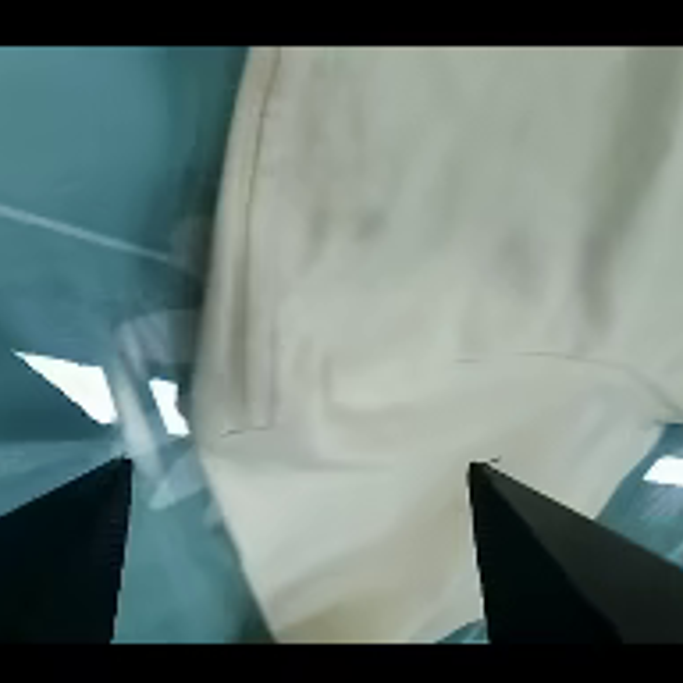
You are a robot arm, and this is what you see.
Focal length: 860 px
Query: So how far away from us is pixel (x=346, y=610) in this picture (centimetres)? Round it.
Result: 30 centimetres
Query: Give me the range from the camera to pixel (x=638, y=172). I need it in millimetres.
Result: 244 millimetres
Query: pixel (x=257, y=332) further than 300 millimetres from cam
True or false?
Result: False
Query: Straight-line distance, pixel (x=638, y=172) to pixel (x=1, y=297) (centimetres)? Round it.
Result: 18 centimetres
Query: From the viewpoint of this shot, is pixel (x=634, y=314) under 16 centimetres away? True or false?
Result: False
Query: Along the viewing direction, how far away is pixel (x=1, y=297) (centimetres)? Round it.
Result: 14 centimetres
